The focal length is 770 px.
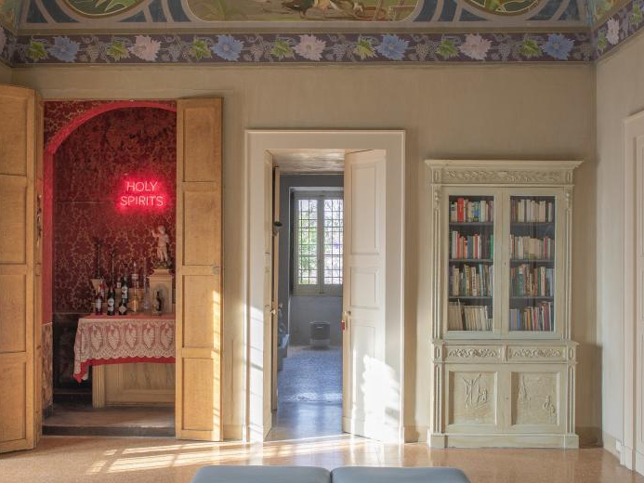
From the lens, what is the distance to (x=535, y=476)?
601 cm

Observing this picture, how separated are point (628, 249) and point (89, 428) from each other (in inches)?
198

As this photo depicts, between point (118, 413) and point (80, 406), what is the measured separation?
63 cm

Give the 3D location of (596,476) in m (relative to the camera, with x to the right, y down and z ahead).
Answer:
(2.14, 1.84, 6.08)

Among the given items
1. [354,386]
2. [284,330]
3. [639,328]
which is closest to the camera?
[639,328]

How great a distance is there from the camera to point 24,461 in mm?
6269

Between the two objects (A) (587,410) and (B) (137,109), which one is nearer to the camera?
(A) (587,410)

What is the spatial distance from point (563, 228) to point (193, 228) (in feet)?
11.0

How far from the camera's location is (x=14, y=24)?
6843 mm

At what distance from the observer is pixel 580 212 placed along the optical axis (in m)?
7.08

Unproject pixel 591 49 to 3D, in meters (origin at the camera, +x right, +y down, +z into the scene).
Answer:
(2.44, -1.74, 7.03)

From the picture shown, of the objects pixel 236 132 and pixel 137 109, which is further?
pixel 137 109

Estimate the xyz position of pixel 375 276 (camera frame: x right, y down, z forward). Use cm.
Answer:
(50, 32, 717)

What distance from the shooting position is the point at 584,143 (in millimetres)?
7103

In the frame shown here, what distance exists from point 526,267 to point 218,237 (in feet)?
9.21

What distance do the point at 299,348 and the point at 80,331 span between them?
20.5ft

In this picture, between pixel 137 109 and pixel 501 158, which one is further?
pixel 137 109

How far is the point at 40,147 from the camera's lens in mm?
6863

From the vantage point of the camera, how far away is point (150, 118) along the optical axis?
8.54 meters

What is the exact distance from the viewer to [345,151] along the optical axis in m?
7.19

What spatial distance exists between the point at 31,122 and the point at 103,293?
2361mm

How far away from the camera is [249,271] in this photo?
23.1 ft

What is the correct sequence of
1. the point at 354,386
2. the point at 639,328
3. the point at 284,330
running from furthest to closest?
the point at 284,330, the point at 354,386, the point at 639,328
